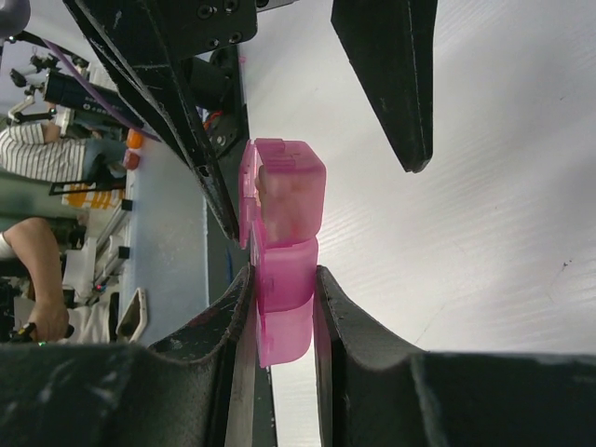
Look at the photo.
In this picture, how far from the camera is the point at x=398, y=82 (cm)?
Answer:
12.2 centimetres.
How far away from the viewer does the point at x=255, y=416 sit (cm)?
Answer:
36.4 centimetres.
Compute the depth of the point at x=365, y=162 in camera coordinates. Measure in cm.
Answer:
29.9 centimetres.
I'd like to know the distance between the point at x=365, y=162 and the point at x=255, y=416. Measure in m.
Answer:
0.271 metres.
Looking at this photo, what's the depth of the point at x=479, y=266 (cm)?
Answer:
21.4 centimetres.
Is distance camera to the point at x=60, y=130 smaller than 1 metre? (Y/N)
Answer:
N.
